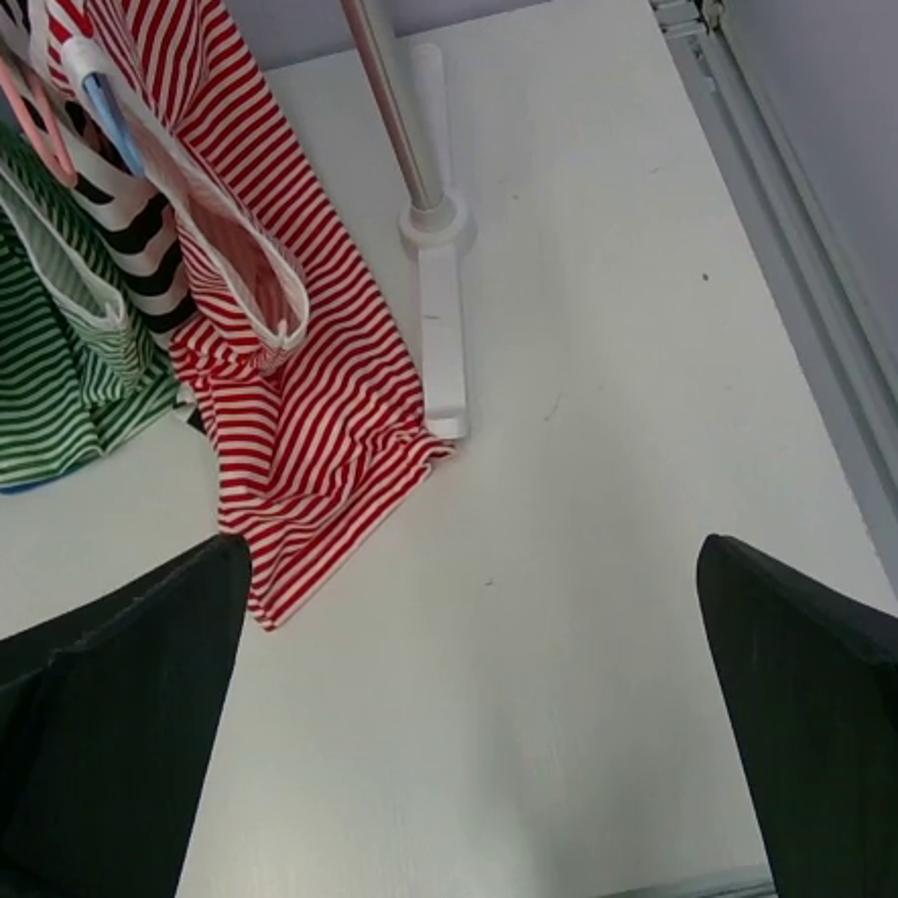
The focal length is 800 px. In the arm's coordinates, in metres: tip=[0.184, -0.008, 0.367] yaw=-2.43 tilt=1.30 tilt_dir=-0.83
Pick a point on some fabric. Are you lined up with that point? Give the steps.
Fabric: at (319, 437)
Where the gripper would land if lowered straight down: (559, 732)
Offset right in the picture ≈ -0.145 m
Offset up in the picture ≈ 0.184 m
Picture right, in the arm's axes = (cos(yaw), sin(yaw)) = (cos(-2.43), sin(-2.43)) = (-0.757, -0.653)
Picture up, in the arm's axes = (-sin(yaw), cos(yaw)) = (0.653, -0.757)
Move = offset right × picture right + offset up × picture up = -0.145 × (-0.757, -0.653) + 0.184 × (0.653, -0.757) = (0.230, -0.045) m
Goal = tip + move = (0.184, -0.008) + (0.230, -0.045) = (0.414, -0.053) m
Length of the move = √(0.230² + (-0.045)²) = 0.234 m
Lined up (within 0.02 m)? 0.234 ≥ 0.02, so no
